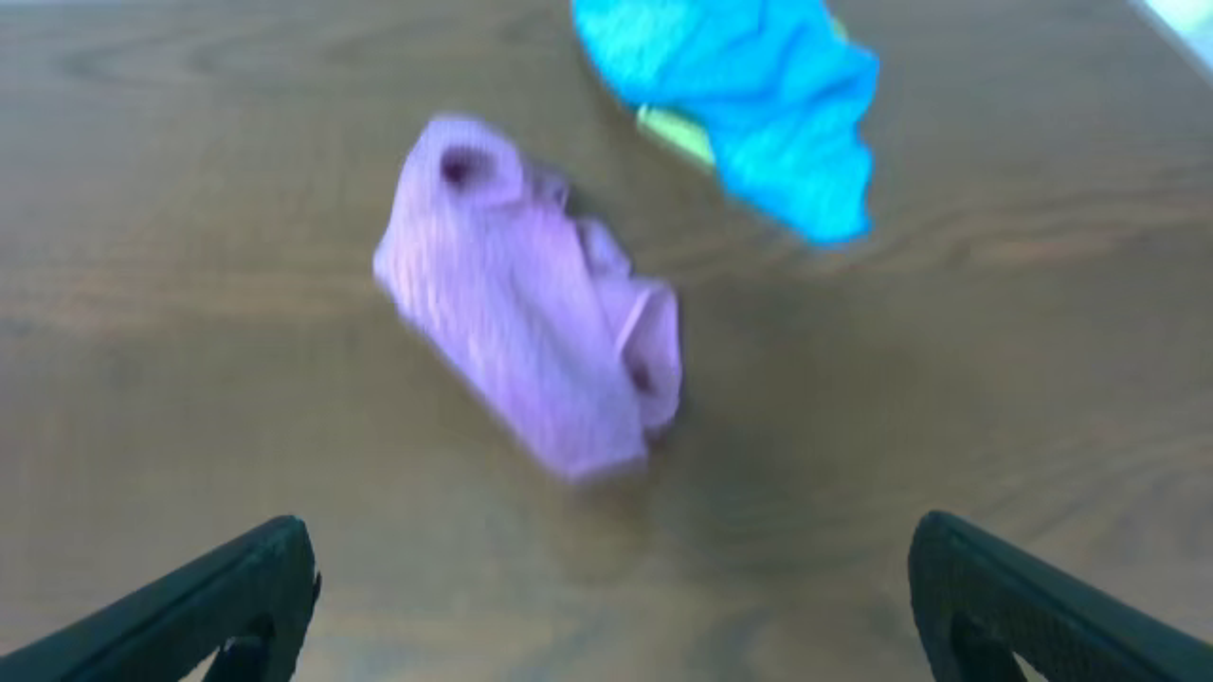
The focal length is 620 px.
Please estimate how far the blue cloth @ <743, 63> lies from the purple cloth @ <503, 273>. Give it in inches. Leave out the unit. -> 8.1
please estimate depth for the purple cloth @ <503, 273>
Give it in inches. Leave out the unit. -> 11.8
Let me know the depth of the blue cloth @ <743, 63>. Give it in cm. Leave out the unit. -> 37.5
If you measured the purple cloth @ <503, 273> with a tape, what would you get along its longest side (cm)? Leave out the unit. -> 18.8
